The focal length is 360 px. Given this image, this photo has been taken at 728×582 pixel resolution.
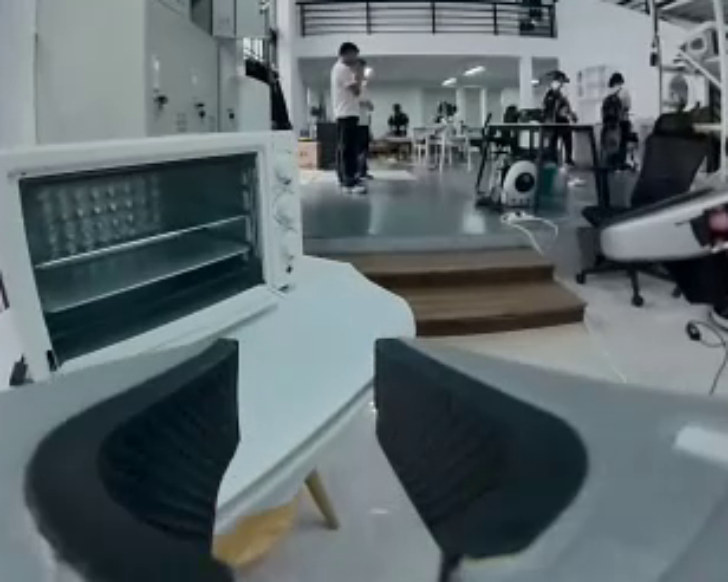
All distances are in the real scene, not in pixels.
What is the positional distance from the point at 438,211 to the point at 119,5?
8.578 ft

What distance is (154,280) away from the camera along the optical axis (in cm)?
43.0

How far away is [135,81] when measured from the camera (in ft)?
2.32

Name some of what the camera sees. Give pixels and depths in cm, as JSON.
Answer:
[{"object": "oven", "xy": [143, 254], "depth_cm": 40.3}]

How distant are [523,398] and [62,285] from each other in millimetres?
440

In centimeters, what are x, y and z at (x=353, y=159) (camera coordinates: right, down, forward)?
(-9.7, -141.7, 372.0)

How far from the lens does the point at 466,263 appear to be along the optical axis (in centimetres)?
209.1

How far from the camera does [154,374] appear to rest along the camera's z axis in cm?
8.5

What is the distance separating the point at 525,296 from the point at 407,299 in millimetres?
634

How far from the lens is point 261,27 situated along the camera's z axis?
1173 mm

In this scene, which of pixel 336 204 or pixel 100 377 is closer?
pixel 100 377

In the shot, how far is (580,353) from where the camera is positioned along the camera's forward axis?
5.400 feet

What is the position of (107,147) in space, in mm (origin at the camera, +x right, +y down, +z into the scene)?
(-266, -132, 290)

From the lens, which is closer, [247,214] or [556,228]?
[247,214]

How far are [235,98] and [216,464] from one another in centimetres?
170.6

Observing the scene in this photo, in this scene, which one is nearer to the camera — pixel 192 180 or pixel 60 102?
pixel 192 180

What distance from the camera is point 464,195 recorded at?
3.42 m

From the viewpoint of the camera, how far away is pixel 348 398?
1.282 ft
